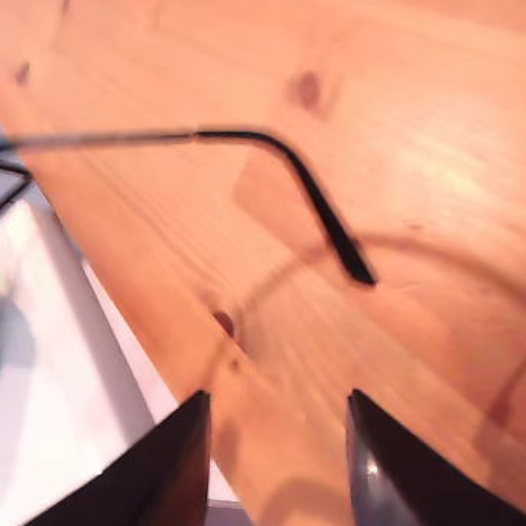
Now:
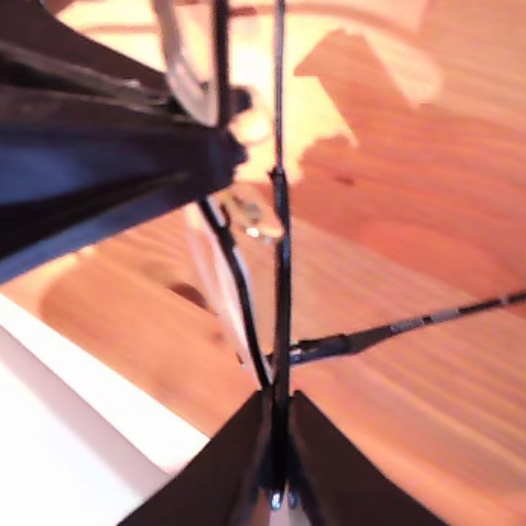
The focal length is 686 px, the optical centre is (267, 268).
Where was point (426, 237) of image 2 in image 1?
[401, 302]
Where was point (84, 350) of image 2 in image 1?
[149, 358]
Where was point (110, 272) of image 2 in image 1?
[178, 294]
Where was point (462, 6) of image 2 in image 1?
[470, 90]
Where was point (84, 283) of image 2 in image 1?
[160, 300]
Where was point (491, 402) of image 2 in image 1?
hidden
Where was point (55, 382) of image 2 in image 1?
[126, 381]
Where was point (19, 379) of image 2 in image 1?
[99, 372]
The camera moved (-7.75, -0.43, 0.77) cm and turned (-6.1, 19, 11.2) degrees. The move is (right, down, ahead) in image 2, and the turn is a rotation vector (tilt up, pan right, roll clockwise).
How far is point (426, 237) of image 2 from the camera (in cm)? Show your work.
In image 1: (401, 302)
Lens distortion: small
With the camera's turn undone = (401, 302) rotated by (6.1, -19, -11.2) degrees = (169, 225)
Disparity in x = 169 - 426 = -257 px
Pixels from centre = 169 - 267 = -98 px
Depth = (focal length × move right - pixels from centre × move ahead) / disparity = (686 × (-7.75) - (-98) × 0.77) / (-257) = (-5316.5 - (-75.46)) / (-257) = -5241.04 / (-257) = 20.4 cm
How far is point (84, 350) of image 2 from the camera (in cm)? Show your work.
In image 1: (149, 358)
Lens distortion: small
With the camera's turn undone = (149, 358) rotated by (6.1, -19, -11.2) degrees = (-90, 338)
Disparity in x = -90 - 84 = -174 px
Pixels from centre = -90 - 267 = -357 px
Depth = (focal length × move right - pixels from centre × move ahead) / disparity = (686 × (-7.75) - (-357) × 0.77) / (-174) = (-5316.5 - (-274.89)) / (-174) = -5041.61 / (-174) = 29.0 cm
